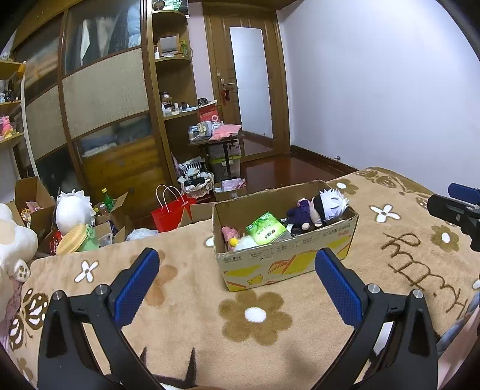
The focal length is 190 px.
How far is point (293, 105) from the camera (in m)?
2.031
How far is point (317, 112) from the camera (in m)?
1.720
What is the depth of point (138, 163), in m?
1.231
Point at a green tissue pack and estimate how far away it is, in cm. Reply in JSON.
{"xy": [265, 229], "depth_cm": 30.0}
